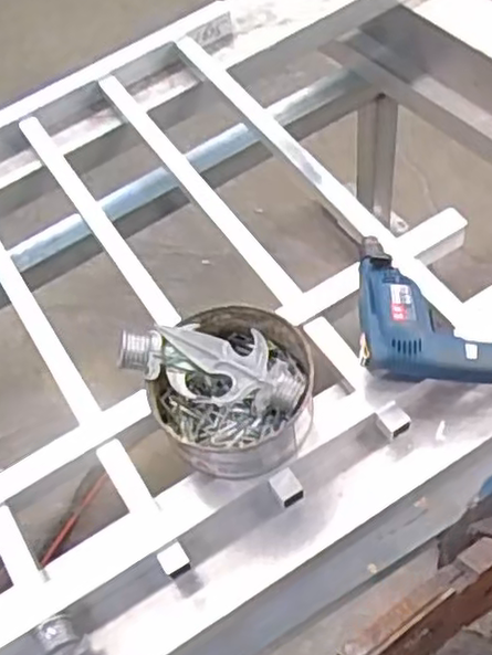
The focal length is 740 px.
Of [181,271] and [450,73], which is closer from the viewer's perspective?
[450,73]

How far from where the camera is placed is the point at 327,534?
2.373 feet

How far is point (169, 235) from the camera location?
182.1 cm

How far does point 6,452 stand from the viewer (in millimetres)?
1588

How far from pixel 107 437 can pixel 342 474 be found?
25.0cm

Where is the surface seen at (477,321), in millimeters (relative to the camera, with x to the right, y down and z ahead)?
(257, -5, 832)

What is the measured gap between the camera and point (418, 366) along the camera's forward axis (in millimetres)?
740

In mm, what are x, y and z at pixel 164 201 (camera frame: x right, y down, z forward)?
(-151, -230, 1384)

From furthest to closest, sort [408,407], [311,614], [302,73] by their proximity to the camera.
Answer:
[302,73] → [311,614] → [408,407]

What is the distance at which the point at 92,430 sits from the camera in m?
0.78

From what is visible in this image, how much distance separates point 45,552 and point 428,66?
1.13 m

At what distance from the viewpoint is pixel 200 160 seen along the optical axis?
1424 millimetres

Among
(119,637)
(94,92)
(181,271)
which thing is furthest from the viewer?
(181,271)

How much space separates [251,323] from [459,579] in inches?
21.75

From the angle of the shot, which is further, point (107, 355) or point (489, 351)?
point (107, 355)

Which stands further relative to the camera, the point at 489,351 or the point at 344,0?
the point at 344,0

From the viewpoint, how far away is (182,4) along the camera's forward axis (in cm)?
272.7

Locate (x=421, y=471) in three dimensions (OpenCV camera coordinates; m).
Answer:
(0.182, 0.149, 0.764)

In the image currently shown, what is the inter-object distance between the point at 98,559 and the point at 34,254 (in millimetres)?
677

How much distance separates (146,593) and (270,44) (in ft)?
2.91

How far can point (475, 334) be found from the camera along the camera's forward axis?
2.705 feet

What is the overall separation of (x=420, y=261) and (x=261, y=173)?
886 mm

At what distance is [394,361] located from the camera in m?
0.74
